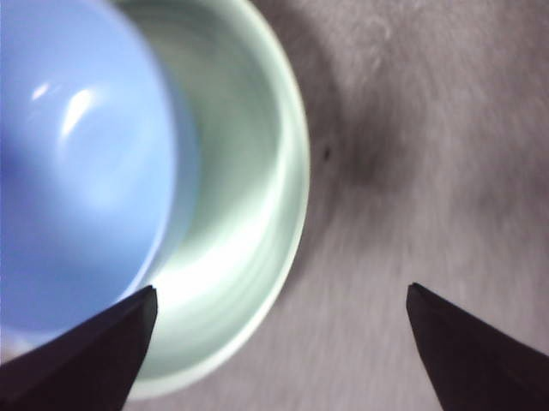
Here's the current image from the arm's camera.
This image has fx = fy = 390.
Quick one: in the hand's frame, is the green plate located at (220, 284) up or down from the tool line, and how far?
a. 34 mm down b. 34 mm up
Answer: a
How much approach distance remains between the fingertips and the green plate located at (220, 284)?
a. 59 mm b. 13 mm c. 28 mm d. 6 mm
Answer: a
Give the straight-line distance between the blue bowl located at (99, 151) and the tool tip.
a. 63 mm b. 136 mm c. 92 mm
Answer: b
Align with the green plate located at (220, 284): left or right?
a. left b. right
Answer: a
